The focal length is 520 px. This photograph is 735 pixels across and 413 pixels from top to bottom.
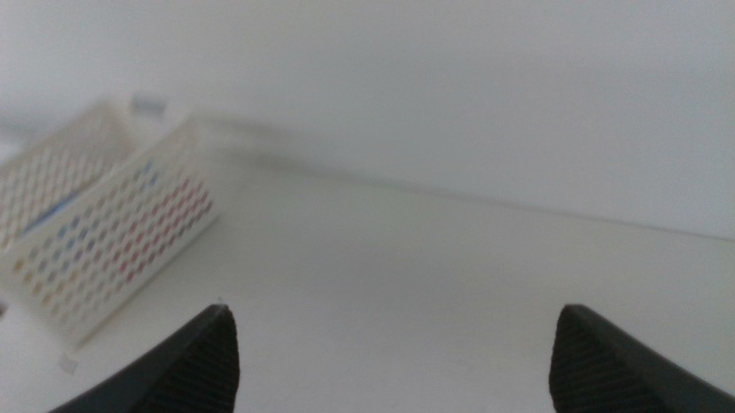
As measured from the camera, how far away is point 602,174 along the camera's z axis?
0.519m

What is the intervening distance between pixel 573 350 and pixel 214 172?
725 millimetres

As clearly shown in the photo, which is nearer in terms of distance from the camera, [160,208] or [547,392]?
[547,392]

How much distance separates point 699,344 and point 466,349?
18.6cm

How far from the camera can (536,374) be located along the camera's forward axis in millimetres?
428

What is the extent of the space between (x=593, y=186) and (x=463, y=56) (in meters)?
0.188

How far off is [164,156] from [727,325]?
563mm

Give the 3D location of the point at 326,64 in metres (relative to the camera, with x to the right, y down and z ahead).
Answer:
(-0.038, -0.164, 0.588)

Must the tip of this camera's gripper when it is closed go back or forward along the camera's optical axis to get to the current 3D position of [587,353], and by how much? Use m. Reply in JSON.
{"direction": "back", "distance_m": 0.018}

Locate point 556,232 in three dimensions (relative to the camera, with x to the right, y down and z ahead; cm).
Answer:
(20.7, 2.4, 54.9)

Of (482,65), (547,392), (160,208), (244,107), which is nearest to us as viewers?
(547,392)

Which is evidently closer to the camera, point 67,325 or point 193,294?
point 67,325

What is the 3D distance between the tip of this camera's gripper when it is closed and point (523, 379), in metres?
0.351

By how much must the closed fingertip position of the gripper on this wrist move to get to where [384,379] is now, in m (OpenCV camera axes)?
(0.014, 0.116, 0.333)

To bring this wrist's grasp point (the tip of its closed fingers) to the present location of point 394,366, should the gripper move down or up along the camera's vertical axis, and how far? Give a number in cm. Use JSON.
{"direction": "down", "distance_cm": 10.7}

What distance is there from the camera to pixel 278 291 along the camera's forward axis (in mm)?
559

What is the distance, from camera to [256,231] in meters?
0.650

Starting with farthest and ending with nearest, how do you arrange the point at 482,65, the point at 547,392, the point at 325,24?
the point at 325,24, the point at 482,65, the point at 547,392

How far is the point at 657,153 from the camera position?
1.571 ft

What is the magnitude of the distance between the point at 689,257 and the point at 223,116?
0.587 metres

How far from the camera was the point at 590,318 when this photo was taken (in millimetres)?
107

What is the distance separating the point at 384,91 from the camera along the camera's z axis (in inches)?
22.66

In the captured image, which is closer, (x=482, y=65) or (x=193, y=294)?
(x=482, y=65)

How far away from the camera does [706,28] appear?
0.395 m

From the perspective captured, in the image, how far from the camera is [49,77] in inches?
34.57

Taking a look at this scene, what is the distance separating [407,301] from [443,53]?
24.8 centimetres

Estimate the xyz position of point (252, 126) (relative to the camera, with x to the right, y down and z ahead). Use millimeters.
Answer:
(-150, -114, 720)
